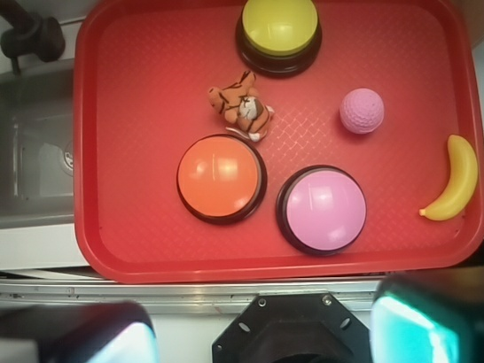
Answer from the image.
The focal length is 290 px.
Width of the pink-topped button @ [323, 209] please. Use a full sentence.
A gripper closing on the pink-topped button @ [323, 209] needs an opening of about 0.083 m.
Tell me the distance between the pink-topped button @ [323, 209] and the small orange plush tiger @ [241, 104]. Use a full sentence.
The segment joining the pink-topped button @ [323, 209] and the small orange plush tiger @ [241, 104] has a length of 0.122 m.
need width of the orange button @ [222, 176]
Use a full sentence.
To fit around the orange button @ [222, 176], the fingers should spread 0.081 m.
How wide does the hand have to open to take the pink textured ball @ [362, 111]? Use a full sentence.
The true width of the pink textured ball @ [362, 111] is 0.040 m.
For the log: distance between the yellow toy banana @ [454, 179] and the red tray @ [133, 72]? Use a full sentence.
Between the yellow toy banana @ [454, 179] and the red tray @ [133, 72], the distance is 0.347 m.
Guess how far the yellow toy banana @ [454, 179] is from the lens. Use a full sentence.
The camera sees the yellow toy banana @ [454, 179] at a depth of 0.284 m.
